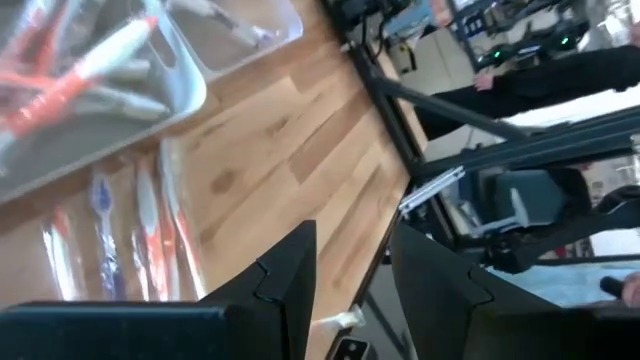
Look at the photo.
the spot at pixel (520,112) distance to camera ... 206 centimeters
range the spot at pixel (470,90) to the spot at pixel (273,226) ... 209 centimeters
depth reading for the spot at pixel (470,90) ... 209 centimeters
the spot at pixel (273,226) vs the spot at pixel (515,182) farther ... The spot at pixel (515,182)
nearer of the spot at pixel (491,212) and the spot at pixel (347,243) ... The spot at pixel (347,243)
